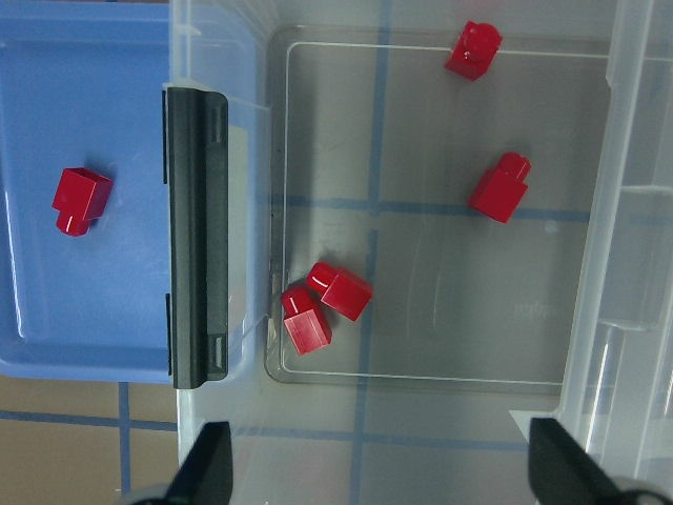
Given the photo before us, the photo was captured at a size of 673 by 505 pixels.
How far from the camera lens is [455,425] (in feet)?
1.579

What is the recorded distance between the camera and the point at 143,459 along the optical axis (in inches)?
19.61

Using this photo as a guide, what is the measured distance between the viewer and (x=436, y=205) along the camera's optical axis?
1.445ft

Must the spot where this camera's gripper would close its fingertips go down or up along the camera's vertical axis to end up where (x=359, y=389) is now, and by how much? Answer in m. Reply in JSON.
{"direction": "down", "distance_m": 0.074}

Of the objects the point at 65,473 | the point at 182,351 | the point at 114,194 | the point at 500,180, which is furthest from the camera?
the point at 65,473

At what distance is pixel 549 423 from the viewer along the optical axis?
0.137m

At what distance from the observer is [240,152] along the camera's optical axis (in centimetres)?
33.6

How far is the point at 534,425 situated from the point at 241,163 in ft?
0.850

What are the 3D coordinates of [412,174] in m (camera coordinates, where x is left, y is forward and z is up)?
(-0.066, 0.436, 0.072)

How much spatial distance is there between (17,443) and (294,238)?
360mm

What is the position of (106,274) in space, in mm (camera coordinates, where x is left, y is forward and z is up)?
(220, 461, -18)

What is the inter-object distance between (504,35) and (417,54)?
0.241 feet

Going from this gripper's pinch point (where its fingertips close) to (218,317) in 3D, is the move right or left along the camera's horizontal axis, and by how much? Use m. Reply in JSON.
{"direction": "left", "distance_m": 0.086}

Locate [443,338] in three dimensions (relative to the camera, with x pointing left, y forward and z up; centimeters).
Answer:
(-9.9, 46.3, -8.0)

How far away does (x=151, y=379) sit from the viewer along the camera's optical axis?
455 millimetres

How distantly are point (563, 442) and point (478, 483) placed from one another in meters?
0.419

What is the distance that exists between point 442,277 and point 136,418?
1.095 feet

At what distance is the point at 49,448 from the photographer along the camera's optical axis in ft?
1.634

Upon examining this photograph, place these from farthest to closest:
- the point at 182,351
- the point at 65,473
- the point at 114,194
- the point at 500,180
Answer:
the point at 65,473 > the point at 114,194 > the point at 500,180 > the point at 182,351

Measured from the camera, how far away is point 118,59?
422mm

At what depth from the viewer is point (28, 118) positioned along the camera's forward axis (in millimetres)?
434

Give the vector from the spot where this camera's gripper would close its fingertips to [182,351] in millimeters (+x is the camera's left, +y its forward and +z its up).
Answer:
(105, 127, 0)

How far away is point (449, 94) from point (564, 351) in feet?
0.867

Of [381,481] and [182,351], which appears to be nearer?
[182,351]

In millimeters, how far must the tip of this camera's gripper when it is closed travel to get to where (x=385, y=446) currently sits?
356

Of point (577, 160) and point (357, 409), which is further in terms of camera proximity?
point (357, 409)
